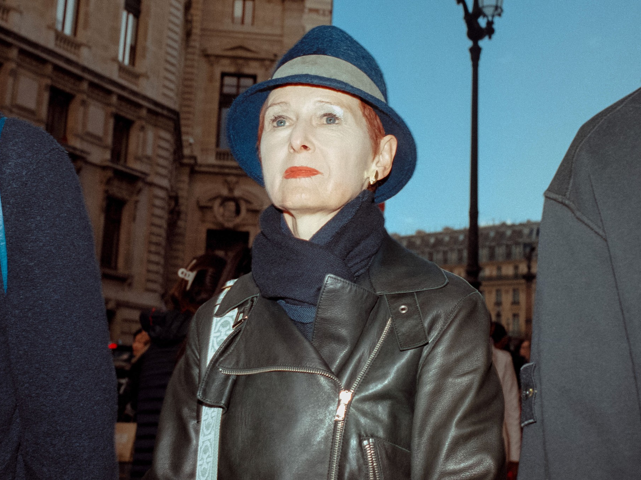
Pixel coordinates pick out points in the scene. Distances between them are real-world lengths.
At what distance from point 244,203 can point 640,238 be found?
968 inches

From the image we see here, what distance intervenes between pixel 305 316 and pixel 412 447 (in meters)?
0.55

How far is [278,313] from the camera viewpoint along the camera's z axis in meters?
2.09

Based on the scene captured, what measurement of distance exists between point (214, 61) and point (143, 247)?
9.74 meters

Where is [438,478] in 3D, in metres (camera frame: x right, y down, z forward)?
(0.33, 0.66, 1.73)

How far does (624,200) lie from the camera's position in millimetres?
1309

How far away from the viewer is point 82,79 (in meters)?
19.1

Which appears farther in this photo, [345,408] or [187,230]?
[187,230]

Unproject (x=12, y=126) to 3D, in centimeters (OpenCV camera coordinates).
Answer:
(-64, -24, 130)

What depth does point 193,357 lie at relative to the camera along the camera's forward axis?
2.30m

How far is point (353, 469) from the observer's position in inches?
70.7

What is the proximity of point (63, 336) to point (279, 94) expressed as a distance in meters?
1.35

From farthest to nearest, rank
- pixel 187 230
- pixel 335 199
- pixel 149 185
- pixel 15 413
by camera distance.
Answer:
pixel 187 230
pixel 149 185
pixel 335 199
pixel 15 413

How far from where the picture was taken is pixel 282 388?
75.7 inches

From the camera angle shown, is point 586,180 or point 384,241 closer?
point 586,180

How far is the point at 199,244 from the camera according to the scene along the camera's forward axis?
2537 cm

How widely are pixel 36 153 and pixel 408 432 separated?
1.28 metres

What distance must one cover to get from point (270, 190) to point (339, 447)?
0.94 meters

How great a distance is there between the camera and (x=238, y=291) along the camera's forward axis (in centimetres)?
229

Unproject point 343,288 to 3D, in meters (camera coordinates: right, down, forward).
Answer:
(0.07, 0.15, 1.95)

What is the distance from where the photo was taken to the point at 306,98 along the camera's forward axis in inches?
88.7

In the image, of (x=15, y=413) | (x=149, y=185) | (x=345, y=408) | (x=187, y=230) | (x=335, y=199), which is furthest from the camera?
(x=187, y=230)

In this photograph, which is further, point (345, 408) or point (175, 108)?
point (175, 108)
